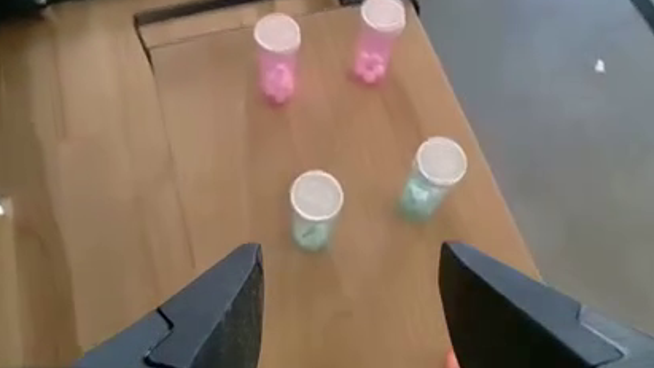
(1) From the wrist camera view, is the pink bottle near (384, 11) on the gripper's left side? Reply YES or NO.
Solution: NO.
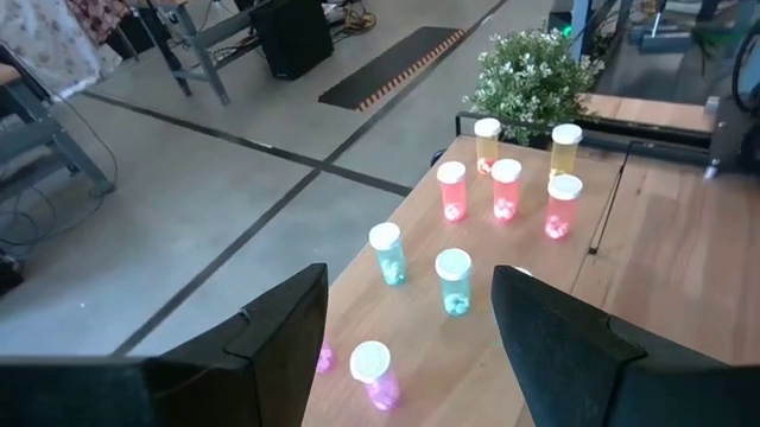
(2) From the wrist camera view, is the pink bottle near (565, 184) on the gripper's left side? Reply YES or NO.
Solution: NO.
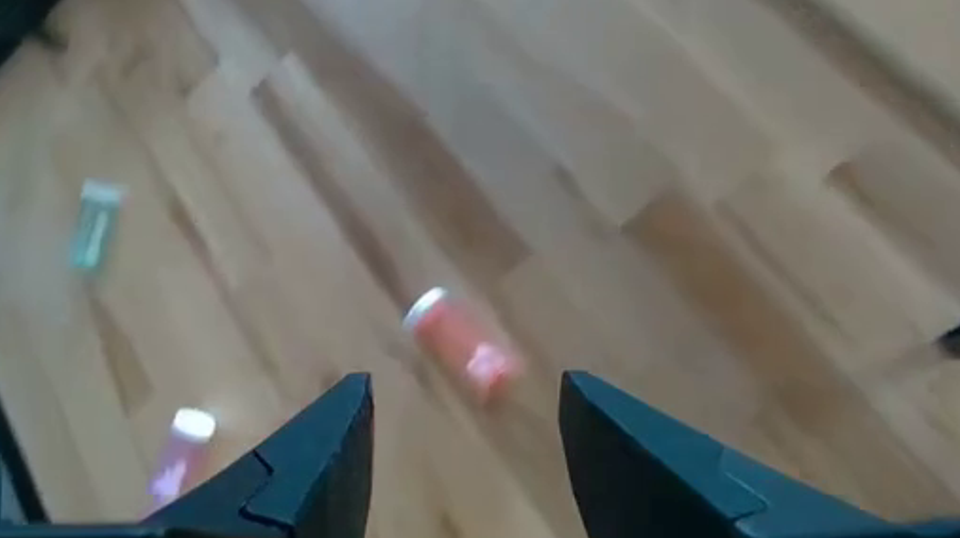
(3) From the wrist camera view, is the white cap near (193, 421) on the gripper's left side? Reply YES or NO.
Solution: YES.
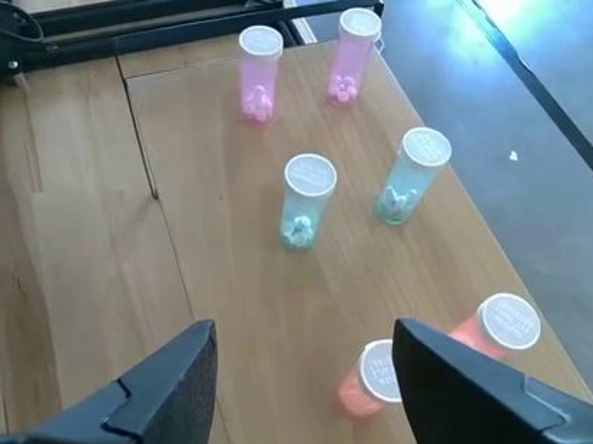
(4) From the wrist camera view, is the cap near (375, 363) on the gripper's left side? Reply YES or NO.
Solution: NO.
